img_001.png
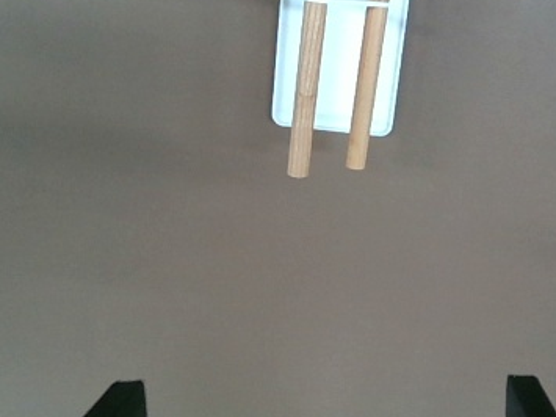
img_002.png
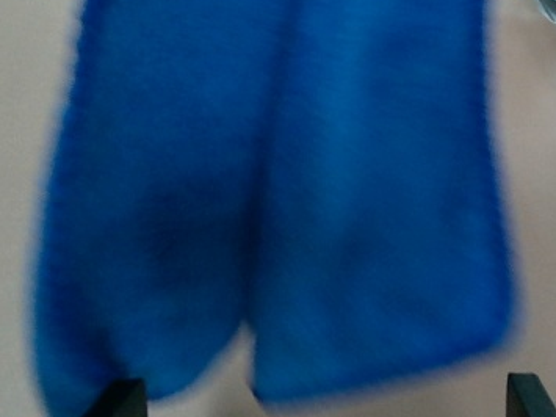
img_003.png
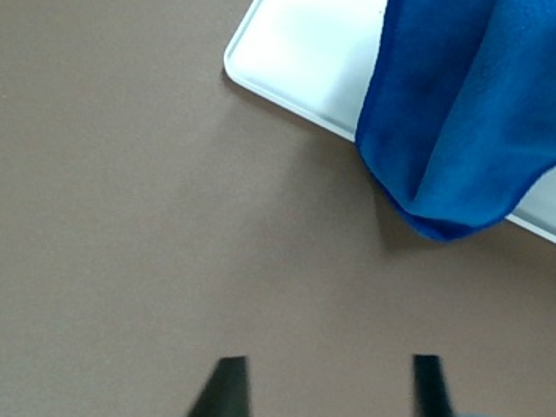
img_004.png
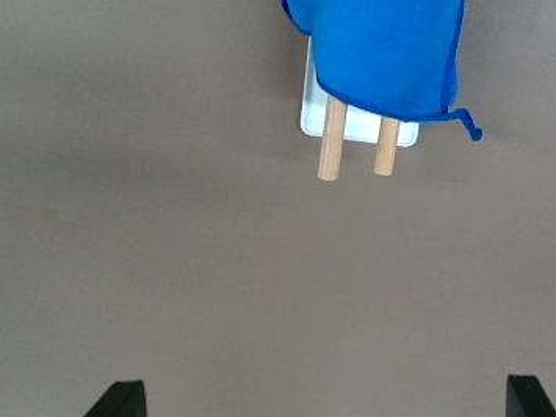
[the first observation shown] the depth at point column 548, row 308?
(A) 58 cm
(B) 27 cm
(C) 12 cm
(A)
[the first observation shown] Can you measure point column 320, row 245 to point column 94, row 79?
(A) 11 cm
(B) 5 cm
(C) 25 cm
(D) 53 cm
(C)
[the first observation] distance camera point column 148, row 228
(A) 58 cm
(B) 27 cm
(A)
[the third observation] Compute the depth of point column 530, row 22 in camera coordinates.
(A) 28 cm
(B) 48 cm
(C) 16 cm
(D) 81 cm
(C)
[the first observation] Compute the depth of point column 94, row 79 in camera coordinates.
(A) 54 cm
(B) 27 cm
(A)
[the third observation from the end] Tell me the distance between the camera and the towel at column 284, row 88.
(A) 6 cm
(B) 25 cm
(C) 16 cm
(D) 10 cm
(C)
